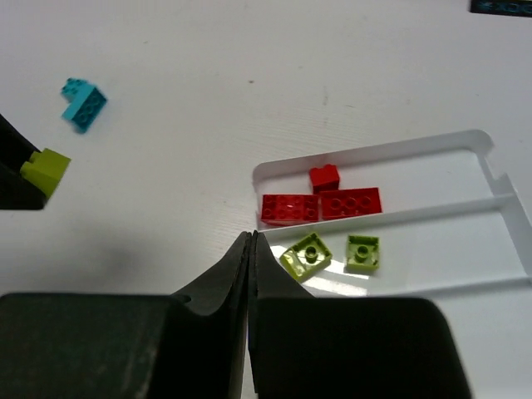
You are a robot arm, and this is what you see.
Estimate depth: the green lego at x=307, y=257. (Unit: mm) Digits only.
332
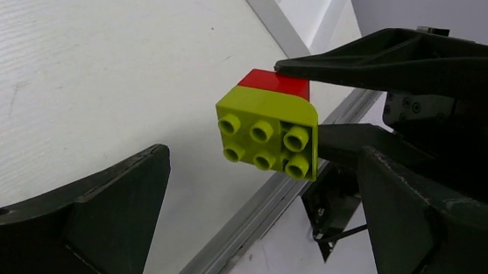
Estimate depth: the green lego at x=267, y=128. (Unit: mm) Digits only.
146
